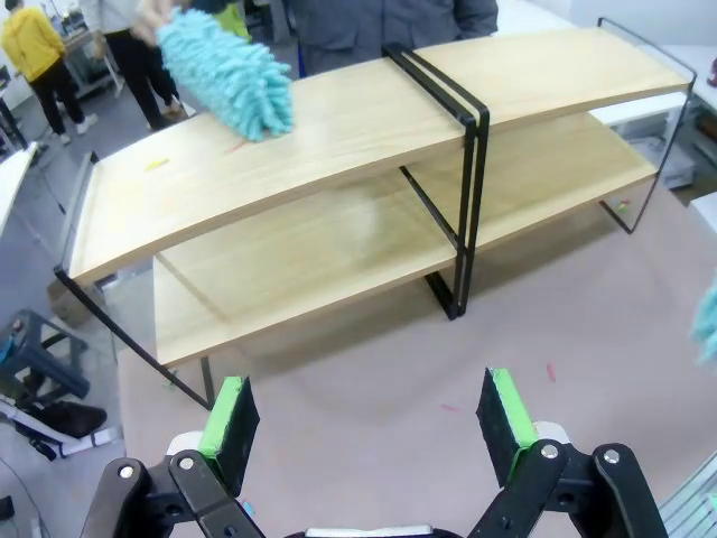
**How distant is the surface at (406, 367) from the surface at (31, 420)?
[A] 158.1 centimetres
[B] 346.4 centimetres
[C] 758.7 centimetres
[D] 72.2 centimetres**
[A]

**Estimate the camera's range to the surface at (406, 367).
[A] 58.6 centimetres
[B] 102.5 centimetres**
[A]

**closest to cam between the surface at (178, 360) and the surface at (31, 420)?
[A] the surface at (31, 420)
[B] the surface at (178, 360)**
[B]

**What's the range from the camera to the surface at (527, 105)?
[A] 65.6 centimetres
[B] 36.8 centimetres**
[B]

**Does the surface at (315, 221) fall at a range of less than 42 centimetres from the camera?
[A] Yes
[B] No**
[B]

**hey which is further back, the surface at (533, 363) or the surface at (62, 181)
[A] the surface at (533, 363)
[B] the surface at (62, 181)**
[B]

